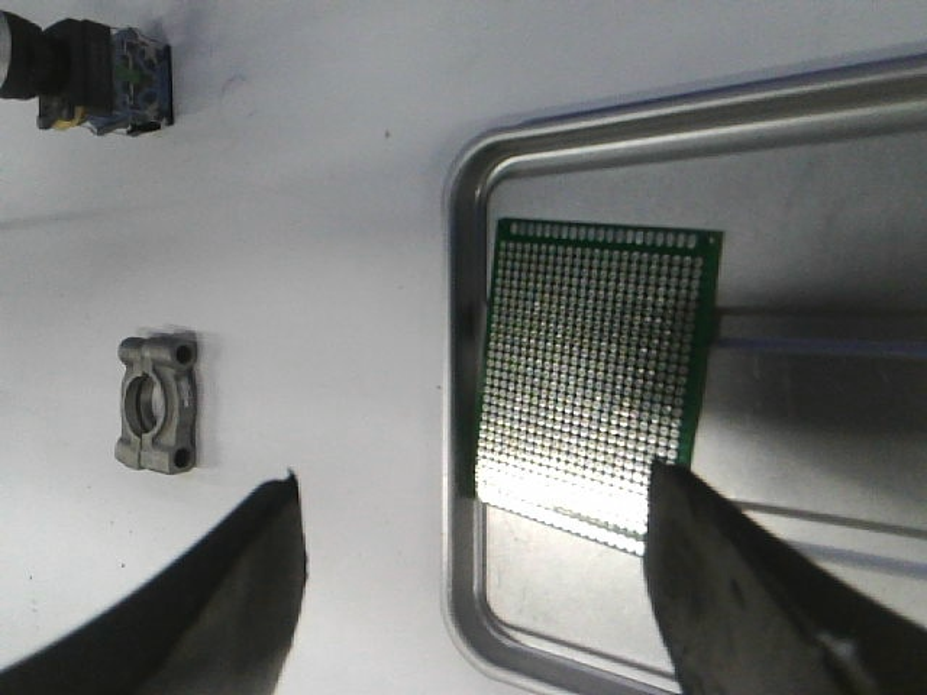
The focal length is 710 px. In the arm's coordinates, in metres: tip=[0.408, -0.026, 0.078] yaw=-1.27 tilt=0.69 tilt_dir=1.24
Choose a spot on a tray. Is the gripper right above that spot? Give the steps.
Tray: at (806, 167)
Going straight down, the gripper lands at: (635, 464)
Gap right in the image ≈ 0.039 m
Gap up in the image ≈ 0.065 m
Image right, in the arm's axes = (cos(yaw), sin(yaw)) = (cos(-1.27), sin(-1.27)) = (0.296, -0.955)
Image up, in the arm's axes = (-sin(yaw), cos(yaw)) = (0.955, 0.296)
Move = gap right · image right + gap up · image up = 0.039 · (0.296, -0.955) + 0.065 · (0.955, 0.296) = (0.074, -0.018) m
Target = tip + move = (0.408, -0.026) + (0.074, -0.018) = (0.482, -0.044) m
Distance to move = √(0.074² + (-0.018)²) = 0.076 m
Lined up (within 0.02 m)? 0.076 ≥ 0.02, so no
